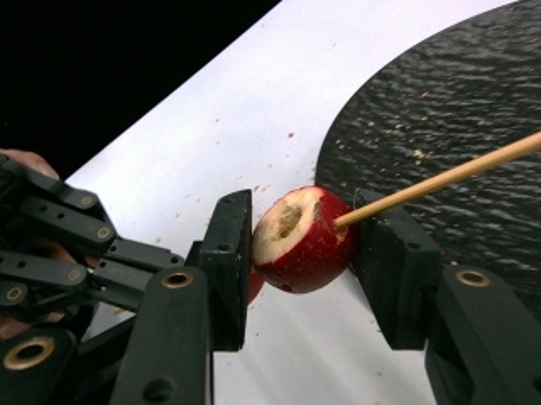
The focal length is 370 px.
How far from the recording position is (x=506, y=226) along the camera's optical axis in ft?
0.49

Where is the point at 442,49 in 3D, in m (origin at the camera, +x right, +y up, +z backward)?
(0.108, 0.096, -0.228)

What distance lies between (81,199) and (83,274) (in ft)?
0.14

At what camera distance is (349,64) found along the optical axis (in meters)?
0.31

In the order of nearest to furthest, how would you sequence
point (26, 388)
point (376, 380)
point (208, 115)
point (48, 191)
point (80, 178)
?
1. point (26, 388)
2. point (376, 380)
3. point (48, 191)
4. point (208, 115)
5. point (80, 178)

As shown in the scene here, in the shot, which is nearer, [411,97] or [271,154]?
[411,97]

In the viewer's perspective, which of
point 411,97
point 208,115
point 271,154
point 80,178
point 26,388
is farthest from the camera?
point 80,178

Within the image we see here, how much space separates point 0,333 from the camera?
17.7 centimetres

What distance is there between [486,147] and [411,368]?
112 millimetres

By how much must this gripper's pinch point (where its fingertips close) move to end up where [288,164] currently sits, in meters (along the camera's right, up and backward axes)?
(0.003, 0.034, -0.155)

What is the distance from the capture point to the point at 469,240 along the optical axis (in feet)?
0.50

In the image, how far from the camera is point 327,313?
17.8 centimetres

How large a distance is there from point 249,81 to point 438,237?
0.946 ft

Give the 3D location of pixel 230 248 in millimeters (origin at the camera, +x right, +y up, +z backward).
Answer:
(-8, -10, -77)

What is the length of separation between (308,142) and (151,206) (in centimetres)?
15.7

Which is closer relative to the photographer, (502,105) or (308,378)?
(308,378)

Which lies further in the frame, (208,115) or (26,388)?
(208,115)

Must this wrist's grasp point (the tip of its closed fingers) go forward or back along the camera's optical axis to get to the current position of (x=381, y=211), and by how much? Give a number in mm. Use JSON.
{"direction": "back", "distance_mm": 26}

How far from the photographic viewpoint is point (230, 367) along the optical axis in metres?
0.19

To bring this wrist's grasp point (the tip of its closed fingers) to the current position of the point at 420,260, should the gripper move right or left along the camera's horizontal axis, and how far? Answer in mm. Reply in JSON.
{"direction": "right", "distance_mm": 19}

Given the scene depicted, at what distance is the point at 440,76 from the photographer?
22.0cm

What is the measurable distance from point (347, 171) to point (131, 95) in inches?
24.69

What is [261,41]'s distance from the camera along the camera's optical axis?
44.7cm

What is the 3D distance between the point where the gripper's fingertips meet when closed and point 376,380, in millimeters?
82

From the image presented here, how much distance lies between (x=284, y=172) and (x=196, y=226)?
0.256 feet

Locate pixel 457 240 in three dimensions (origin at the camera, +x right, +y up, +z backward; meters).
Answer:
(0.080, -0.016, -0.155)

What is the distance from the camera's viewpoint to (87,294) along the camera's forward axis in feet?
0.49
